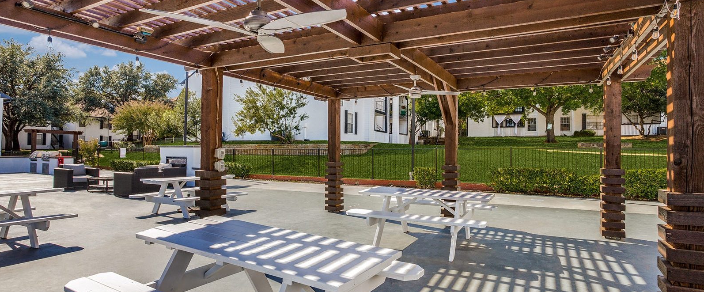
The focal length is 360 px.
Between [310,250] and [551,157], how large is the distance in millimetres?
16024

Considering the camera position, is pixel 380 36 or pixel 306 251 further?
pixel 380 36

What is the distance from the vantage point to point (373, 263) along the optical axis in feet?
8.19

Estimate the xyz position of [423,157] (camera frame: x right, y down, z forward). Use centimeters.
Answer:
(330, 53, 1675)

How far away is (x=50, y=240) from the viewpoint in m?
5.57

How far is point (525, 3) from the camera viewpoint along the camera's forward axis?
12.5 feet

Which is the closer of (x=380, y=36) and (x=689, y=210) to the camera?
(x=689, y=210)

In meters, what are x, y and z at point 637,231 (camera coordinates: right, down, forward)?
(5.11, 1.53, 6.56)

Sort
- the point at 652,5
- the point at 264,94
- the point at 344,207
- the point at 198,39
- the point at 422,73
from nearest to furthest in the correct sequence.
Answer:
1. the point at 652,5
2. the point at 198,39
3. the point at 422,73
4. the point at 344,207
5. the point at 264,94

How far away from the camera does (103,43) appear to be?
4837 mm

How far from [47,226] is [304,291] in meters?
4.54

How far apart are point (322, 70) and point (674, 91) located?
17.8 ft

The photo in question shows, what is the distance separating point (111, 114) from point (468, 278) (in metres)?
41.1

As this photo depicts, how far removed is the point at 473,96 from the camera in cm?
2685

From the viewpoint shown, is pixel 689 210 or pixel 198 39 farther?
pixel 198 39

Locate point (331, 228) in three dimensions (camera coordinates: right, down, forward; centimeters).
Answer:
(-38, 149, 655)

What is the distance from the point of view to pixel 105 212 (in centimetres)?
804

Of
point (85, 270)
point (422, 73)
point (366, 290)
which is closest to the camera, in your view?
point (366, 290)

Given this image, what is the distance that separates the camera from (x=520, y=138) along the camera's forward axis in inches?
1098

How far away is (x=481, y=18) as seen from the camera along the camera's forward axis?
4040mm

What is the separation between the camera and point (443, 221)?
4.97 m

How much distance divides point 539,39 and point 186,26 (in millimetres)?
4715

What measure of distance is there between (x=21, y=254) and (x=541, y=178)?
12.4 m
